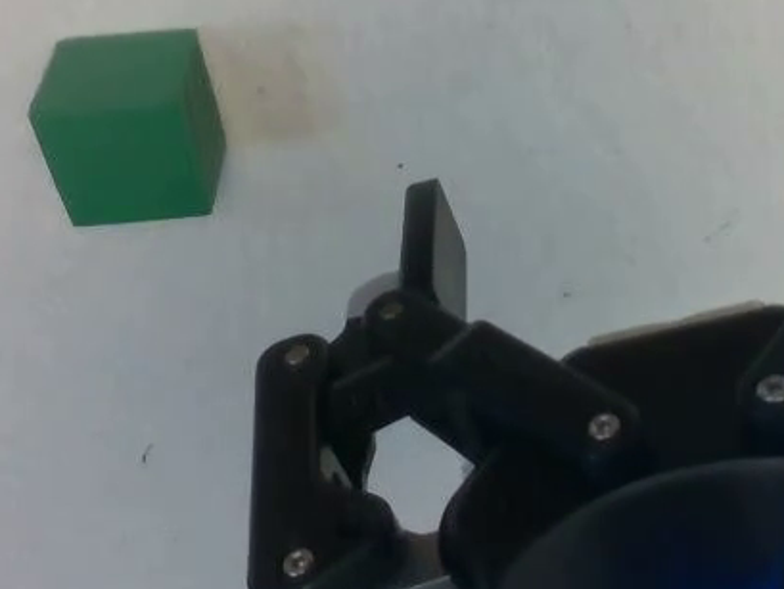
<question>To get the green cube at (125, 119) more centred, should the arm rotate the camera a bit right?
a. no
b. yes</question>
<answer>a</answer>
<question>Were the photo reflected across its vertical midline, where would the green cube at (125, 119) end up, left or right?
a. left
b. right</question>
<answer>b</answer>
